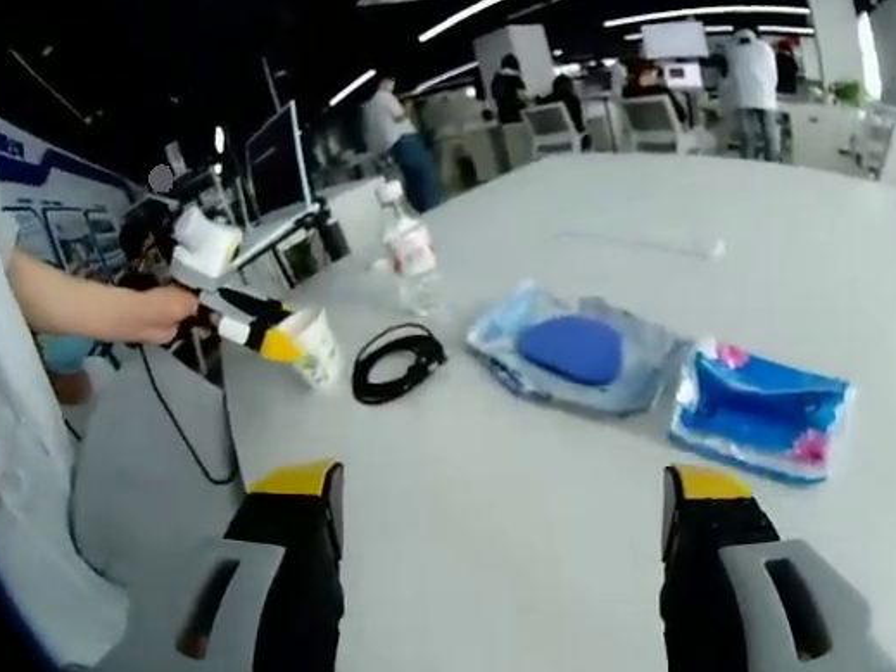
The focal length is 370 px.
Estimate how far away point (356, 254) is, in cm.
81.9
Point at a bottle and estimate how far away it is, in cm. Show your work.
Location: (408, 240)
Opposite edges: (387, 254), (430, 241)
Apparent size = sqrt((430 - 387)**2 + (254 - 241)**2) = 45 px
Actual size ~ 5.5 cm
Depth = focal length * actual size / apparent size = 370 * 5.5 / 45 = 45.2 cm
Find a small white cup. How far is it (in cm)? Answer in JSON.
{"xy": [320, 365], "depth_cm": 37.3}
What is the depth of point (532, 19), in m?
3.920
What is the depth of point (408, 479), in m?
0.262
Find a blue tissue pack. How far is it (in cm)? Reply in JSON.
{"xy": [757, 413], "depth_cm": 20.7}
